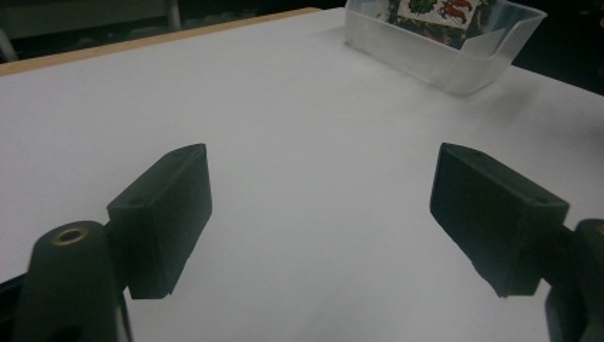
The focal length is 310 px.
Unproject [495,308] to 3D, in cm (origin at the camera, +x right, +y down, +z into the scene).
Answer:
(11.6, 8.3, 18.5)

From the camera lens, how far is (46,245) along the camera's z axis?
0.200 ft

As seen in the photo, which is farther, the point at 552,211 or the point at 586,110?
the point at 586,110

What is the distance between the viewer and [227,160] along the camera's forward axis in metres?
0.25

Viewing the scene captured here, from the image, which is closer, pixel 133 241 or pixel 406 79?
pixel 133 241

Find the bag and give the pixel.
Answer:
[426, 9]

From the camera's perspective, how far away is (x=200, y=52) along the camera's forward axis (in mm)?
401

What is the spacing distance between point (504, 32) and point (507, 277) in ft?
1.57

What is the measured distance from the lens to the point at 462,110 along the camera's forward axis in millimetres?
371

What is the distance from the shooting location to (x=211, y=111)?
0.989 ft

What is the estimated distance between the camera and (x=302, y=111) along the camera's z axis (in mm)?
323

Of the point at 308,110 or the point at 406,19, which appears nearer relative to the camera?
the point at 308,110

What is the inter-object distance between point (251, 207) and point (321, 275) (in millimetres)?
68

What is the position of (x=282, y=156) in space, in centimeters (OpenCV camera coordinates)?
(-1.7, -1.3, 26.6)

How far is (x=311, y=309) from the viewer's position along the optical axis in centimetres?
17.0

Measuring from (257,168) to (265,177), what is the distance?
0.47 inches

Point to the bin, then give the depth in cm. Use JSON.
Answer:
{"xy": [442, 52], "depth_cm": 37.7}

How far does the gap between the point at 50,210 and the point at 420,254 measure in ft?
0.80

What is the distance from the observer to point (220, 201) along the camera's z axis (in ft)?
0.72
